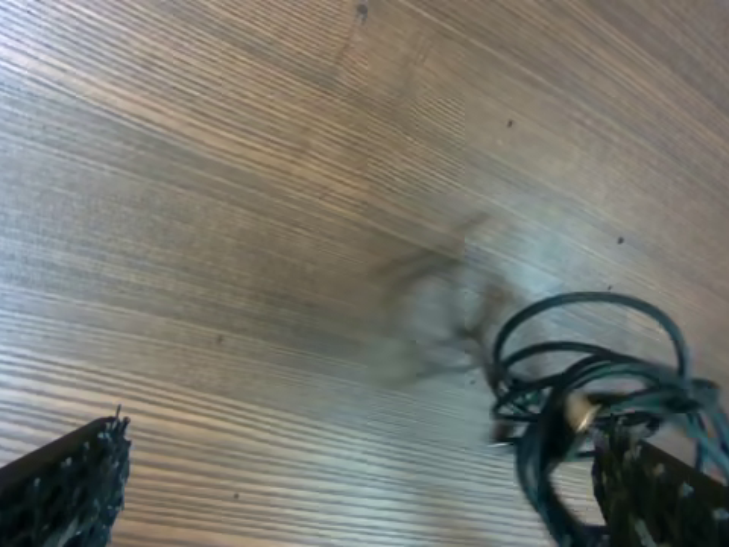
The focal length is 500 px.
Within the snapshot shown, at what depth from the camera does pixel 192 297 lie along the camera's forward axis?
0.251 m

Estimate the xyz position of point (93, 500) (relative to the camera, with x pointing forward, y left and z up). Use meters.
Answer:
(0.084, 0.046, -0.039)

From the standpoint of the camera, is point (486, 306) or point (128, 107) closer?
point (128, 107)

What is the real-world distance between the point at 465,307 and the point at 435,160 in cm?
9.5

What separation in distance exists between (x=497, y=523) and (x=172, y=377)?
282 millimetres

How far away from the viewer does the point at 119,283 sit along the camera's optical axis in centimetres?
23.8

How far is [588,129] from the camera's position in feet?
0.949

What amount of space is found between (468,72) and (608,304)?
7.58 inches

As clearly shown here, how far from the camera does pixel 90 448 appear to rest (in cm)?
8.3

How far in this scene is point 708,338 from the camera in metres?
0.390

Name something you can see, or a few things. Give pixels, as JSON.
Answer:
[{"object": "coil", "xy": [603, 403]}]

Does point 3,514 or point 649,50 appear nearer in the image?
point 3,514

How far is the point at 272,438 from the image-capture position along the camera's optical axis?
296 mm

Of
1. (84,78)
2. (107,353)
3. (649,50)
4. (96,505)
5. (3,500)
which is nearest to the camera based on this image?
(3,500)

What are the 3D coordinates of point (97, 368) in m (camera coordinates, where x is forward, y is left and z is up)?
(0.249, 0.135, -0.048)

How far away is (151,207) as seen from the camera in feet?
0.758

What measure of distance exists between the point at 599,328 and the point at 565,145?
0.138m

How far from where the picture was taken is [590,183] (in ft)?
0.992
